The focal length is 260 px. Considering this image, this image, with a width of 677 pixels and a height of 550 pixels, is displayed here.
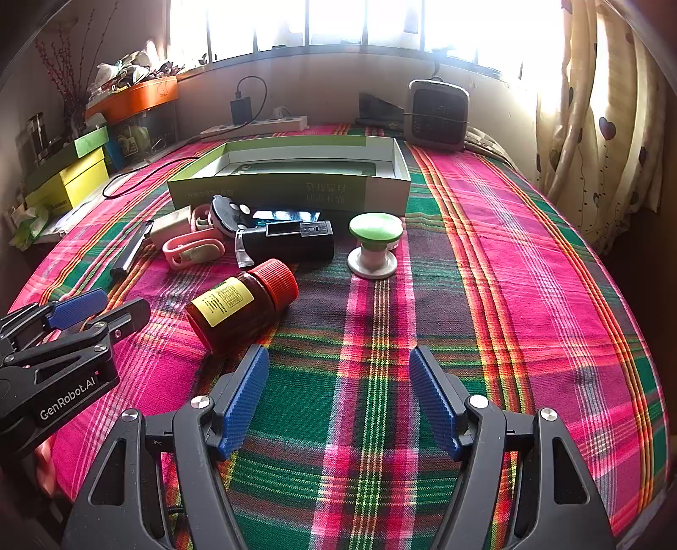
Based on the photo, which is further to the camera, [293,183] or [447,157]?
[447,157]

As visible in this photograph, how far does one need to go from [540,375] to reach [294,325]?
149mm

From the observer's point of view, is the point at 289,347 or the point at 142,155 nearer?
the point at 289,347

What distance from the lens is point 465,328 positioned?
13.8cm

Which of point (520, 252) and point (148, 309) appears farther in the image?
point (520, 252)

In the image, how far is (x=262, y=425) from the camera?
0.330ft

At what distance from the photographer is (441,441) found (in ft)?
0.22

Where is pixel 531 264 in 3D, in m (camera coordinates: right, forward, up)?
(0.170, 0.181, 0.017)

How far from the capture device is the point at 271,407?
10.7 centimetres

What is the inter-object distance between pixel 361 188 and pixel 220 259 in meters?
0.13

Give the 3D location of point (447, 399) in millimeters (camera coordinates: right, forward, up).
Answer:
(35, 73, -37)

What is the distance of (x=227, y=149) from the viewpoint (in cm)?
32.6

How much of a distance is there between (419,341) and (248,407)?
0.303 ft

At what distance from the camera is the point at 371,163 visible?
0.31 metres

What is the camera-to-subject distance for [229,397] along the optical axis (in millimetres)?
73

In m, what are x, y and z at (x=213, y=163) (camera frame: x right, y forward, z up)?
(-0.168, 0.299, 0.165)

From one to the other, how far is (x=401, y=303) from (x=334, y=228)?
3.60 inches

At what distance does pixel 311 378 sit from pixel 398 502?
71 mm

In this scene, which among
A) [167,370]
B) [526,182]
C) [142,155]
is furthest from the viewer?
[142,155]

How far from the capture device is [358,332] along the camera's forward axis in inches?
5.43

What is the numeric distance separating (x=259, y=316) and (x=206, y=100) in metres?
0.74

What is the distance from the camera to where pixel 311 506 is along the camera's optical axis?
0.247 ft

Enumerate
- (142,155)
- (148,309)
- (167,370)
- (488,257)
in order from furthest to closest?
(142,155) > (488,257) > (148,309) > (167,370)
